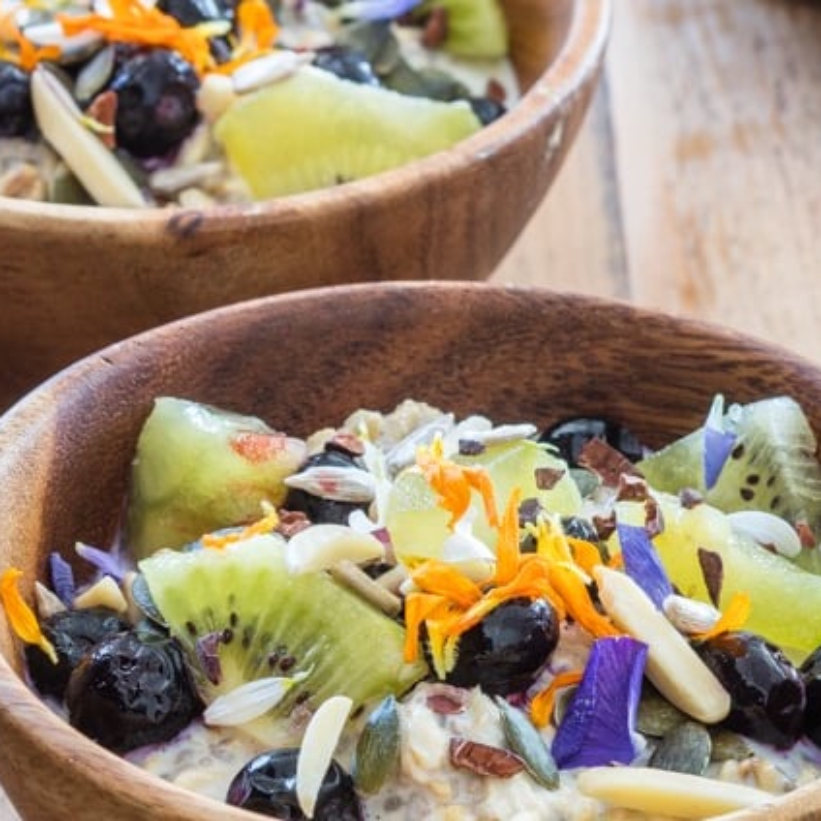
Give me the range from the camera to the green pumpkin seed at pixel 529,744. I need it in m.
About 0.381 meters.

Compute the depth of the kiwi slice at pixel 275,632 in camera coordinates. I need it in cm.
About 39.6 centimeters.

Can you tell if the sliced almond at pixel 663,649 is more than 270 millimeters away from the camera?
Yes.

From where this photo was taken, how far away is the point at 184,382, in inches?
About 17.0 inches.

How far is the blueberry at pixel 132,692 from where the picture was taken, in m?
About 0.384 meters.

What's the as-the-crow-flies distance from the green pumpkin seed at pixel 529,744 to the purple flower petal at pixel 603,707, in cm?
About 1.0 centimeters.

